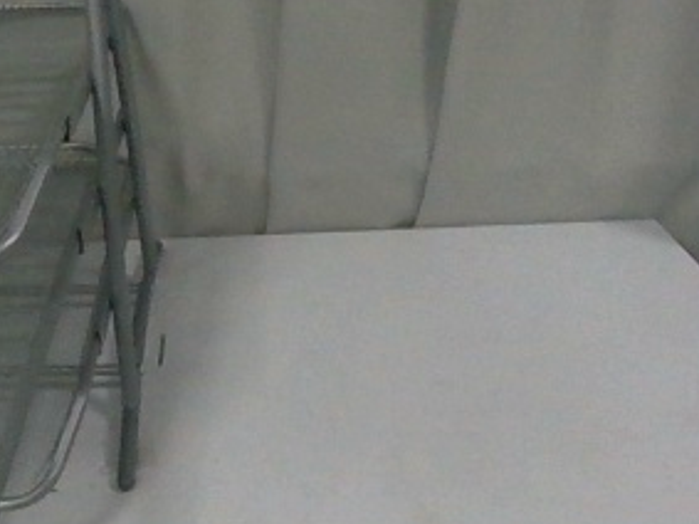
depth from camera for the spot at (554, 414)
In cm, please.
58.3 cm
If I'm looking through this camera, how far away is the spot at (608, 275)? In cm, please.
73.3 cm
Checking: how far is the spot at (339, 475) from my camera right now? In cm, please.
52.1 cm
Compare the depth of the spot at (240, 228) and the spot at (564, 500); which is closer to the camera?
the spot at (564, 500)
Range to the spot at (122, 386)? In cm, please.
51.7 cm
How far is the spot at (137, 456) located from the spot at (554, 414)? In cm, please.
24.1 cm
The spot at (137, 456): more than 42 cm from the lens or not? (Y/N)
Y
